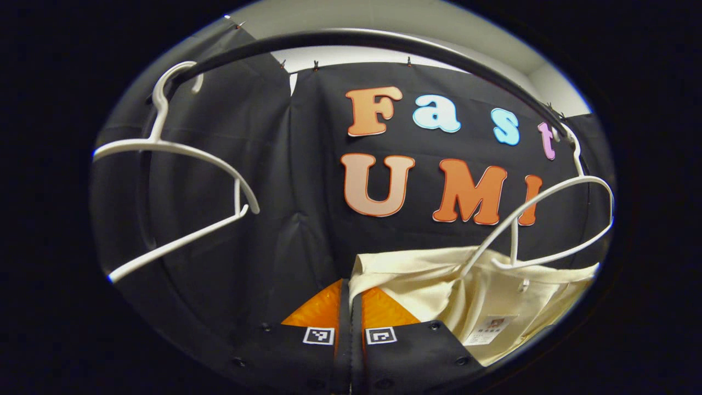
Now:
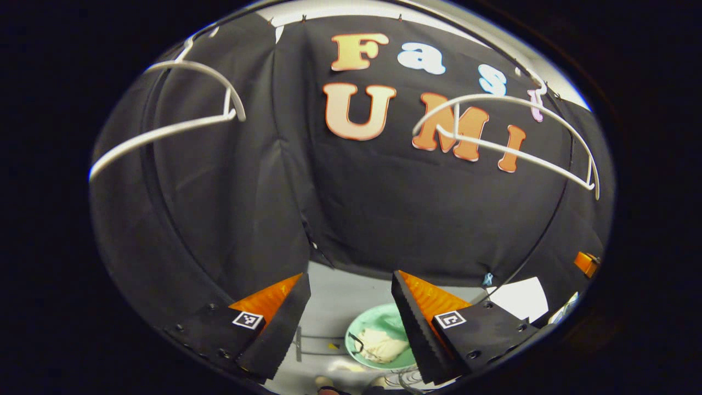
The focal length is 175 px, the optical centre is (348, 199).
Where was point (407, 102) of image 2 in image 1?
[426, 173]
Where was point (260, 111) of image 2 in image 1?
[278, 180]
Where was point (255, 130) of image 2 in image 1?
[273, 200]
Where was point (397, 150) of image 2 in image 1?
[417, 225]
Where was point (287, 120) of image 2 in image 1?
[303, 191]
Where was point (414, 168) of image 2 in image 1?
[437, 242]
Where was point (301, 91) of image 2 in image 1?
[318, 161]
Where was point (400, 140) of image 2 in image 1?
[419, 215]
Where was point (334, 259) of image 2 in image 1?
hidden
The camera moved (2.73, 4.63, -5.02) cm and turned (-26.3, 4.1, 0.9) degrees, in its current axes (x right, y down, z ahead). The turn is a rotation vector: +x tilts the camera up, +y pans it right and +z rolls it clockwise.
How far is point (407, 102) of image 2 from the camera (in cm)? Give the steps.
In image 1: (426, 173)
Lens distortion: too large to triangulate
Estimated depth ~ 63.6 cm
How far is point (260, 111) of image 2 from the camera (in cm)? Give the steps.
In image 1: (278, 180)
Lens distortion: too large to triangulate
Estimated depth ~ 63.6 cm
